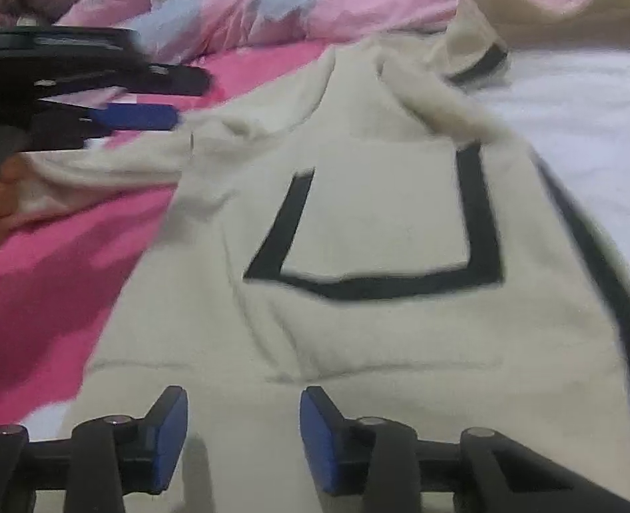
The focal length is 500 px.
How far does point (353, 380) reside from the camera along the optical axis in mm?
177

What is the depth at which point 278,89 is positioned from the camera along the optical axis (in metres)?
0.459

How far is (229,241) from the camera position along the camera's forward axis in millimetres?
273

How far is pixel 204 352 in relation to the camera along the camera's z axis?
20.5 centimetres

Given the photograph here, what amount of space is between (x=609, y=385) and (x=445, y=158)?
0.600 feet

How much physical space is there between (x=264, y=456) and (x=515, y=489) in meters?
0.100

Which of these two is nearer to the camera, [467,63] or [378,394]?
[378,394]

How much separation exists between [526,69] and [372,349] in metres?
0.325

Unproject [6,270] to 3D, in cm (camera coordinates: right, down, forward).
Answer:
(-25.4, 0.8, 35.6)

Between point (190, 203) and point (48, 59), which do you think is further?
point (190, 203)

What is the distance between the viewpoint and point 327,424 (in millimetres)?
103

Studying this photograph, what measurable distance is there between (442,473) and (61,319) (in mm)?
261

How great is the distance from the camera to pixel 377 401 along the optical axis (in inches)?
6.56

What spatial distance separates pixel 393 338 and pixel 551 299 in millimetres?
68

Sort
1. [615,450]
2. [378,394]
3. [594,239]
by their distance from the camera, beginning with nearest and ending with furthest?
1. [615,450]
2. [378,394]
3. [594,239]

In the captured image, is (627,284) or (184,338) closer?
(627,284)

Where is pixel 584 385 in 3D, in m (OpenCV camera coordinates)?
(0.095, 0.042, 0.151)

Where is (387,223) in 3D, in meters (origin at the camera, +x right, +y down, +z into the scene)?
(0.038, -0.017, 0.259)

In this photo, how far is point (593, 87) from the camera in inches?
13.25

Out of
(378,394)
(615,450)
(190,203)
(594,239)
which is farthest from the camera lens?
(190,203)

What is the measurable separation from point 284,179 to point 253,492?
0.215 m

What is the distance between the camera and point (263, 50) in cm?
64.1

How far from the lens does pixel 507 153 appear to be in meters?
0.271
